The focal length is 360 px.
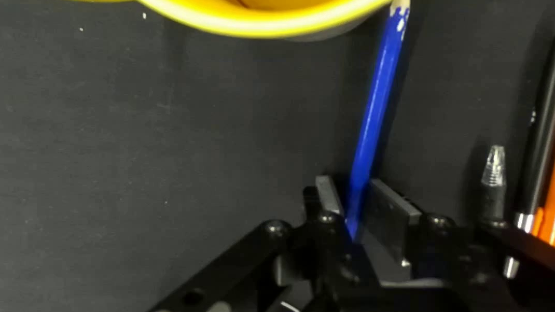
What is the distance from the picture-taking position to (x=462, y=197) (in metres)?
0.16

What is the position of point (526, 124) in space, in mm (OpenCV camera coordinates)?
(102, -13, 145)

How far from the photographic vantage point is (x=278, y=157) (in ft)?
0.54

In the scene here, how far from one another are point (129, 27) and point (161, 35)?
0.01m

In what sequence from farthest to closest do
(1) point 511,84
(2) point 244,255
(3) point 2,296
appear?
1. (3) point 2,296
2. (1) point 511,84
3. (2) point 244,255

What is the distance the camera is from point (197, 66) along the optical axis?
15.9cm

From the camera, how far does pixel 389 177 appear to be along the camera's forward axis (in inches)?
6.32

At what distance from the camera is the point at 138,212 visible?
0.19 metres

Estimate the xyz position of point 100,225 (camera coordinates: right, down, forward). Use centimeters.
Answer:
(-9.5, 3.7, 19.2)

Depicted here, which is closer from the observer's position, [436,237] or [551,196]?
[436,237]

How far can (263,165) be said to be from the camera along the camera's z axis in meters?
0.17

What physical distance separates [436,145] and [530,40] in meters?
0.05

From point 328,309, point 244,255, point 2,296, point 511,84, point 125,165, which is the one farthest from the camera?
point 2,296

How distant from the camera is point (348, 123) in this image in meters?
0.16

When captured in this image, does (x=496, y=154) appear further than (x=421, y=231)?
Yes

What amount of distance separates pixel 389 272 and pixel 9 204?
206mm

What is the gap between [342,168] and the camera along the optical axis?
0.16 m

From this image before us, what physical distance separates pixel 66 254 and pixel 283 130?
14.4 centimetres

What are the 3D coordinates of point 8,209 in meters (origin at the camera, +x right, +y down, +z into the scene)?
(-0.149, 0.029, 0.197)

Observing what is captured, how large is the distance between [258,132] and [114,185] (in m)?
0.08

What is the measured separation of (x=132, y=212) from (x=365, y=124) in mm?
127

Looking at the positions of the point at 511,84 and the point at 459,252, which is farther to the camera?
the point at 511,84

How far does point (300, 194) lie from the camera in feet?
0.56
